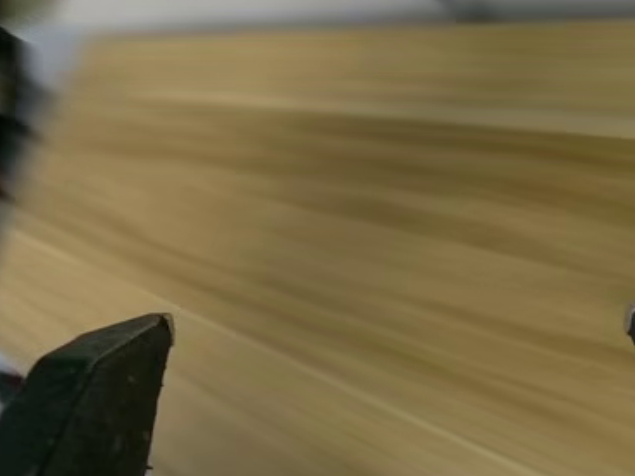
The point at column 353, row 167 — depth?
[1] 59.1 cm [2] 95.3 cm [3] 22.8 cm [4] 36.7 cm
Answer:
4
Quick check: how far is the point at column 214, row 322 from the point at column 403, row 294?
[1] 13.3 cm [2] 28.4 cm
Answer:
1
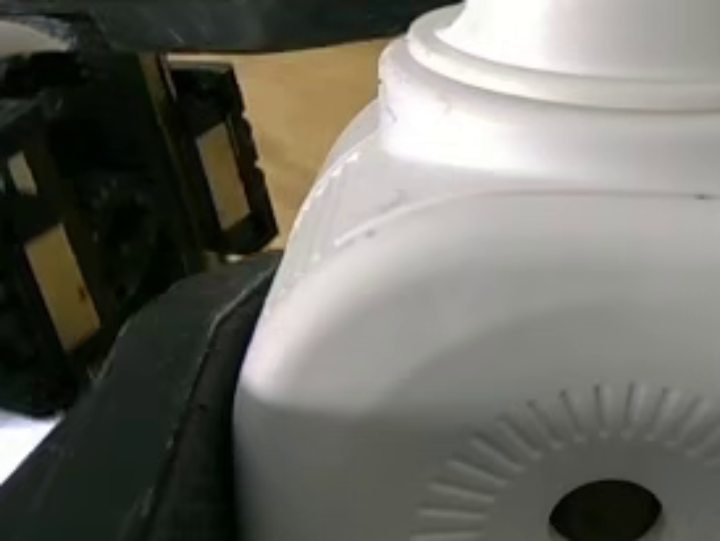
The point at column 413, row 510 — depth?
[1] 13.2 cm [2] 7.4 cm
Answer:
2
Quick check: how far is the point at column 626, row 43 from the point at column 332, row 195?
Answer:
2.6 cm
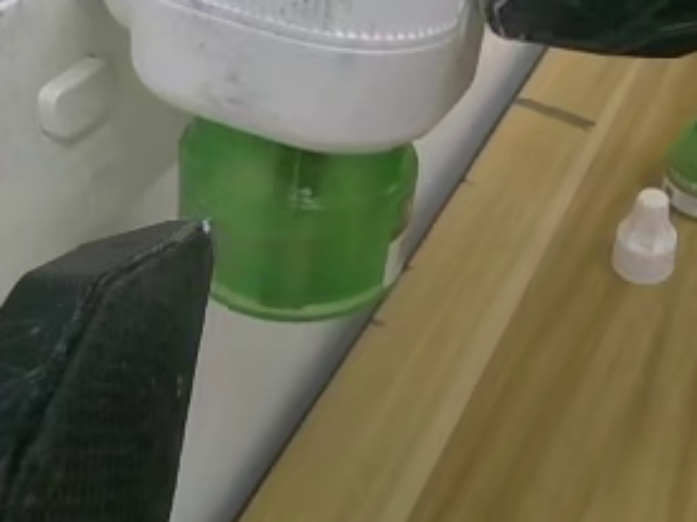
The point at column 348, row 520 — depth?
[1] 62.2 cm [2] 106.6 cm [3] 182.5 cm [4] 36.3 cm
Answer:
4
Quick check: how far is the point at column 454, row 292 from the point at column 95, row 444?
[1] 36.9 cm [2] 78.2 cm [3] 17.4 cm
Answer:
1
